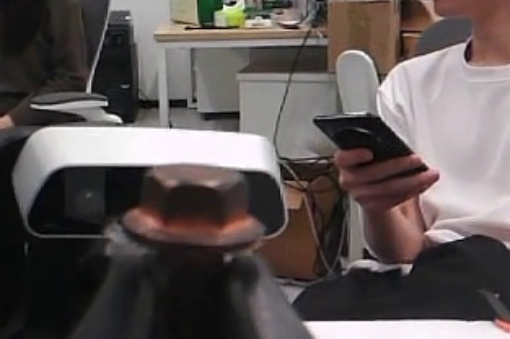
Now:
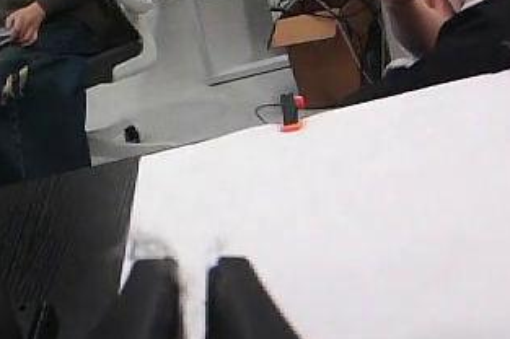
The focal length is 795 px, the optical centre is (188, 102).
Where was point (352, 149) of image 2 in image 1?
out of view
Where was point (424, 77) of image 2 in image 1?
[397, 308]
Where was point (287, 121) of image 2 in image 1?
hidden
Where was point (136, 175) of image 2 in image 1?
out of view
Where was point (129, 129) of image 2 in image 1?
hidden
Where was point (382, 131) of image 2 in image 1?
out of view
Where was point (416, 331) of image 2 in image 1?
out of view
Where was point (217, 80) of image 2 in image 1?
hidden
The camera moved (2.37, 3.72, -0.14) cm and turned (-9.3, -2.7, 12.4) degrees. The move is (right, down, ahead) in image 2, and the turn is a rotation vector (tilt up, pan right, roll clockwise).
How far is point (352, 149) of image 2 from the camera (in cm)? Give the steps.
Same point in image 1: out of view, so can't triangulate
Depth by eye ≈ 57.7 cm
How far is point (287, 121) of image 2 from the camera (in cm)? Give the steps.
Same point in image 1: hidden, so can't triangulate
Depth by eye ≈ 64.6 cm
